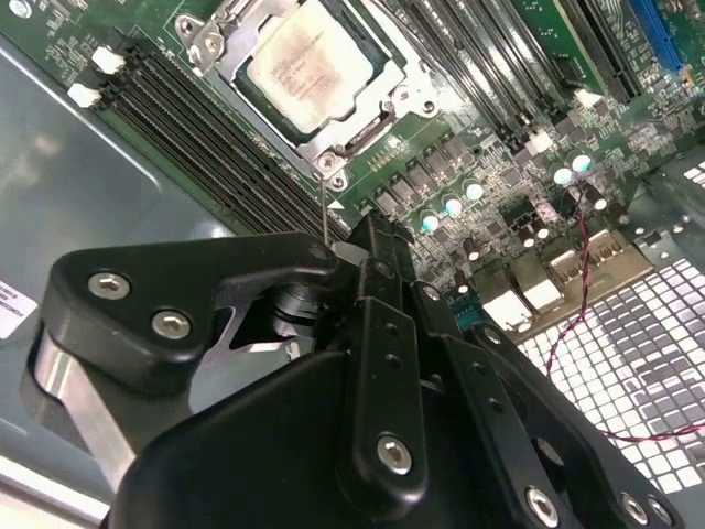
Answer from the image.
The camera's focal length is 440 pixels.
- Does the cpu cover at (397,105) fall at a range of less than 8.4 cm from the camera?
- no
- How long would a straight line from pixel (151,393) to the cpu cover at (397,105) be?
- 16.1 cm
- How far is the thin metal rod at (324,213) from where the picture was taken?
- 22.4 cm
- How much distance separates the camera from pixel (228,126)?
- 20.3 cm
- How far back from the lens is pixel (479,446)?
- 7.3 cm
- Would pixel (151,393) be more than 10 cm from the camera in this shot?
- no
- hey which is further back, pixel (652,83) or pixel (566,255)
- pixel (566,255)
